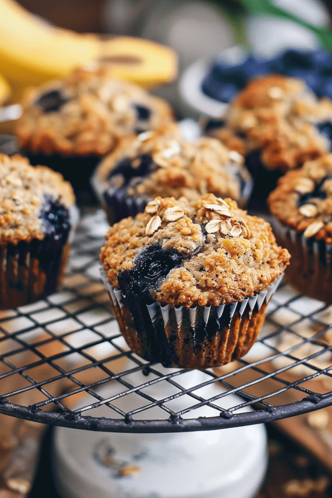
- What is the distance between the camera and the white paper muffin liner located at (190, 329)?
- I'd estimate 30.2cm.
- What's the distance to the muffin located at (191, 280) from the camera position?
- I'd say 29.4cm.
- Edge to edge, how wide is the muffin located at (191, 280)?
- 7.1cm or so.
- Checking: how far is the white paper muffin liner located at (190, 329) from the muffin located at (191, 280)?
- The distance is about 2.1cm.
